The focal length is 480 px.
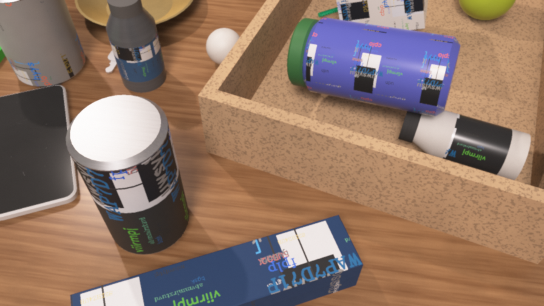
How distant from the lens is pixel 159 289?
1.094ft

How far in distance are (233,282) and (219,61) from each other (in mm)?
262

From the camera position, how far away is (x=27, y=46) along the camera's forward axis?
464 mm

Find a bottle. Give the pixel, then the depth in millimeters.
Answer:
(135, 45), 460 millimeters

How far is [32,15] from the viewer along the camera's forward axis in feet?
1.456

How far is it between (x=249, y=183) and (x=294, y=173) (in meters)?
0.041

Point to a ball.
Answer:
(221, 44)

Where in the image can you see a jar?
[373, 64]

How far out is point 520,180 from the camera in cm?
43.9

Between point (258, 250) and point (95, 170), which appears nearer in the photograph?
point (95, 170)

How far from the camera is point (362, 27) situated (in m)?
0.419

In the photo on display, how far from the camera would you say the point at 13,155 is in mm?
444

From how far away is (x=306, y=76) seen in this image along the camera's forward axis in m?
0.432

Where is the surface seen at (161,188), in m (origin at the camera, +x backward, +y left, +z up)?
(-0.335, 0.077, -0.025)

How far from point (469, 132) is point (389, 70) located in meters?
0.091

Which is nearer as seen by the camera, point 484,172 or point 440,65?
point 484,172

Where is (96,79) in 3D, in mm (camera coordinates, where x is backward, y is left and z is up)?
(-520, 189, 80)

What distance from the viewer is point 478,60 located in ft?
1.774

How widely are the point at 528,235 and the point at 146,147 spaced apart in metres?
0.291

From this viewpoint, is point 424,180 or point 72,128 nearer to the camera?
point 72,128
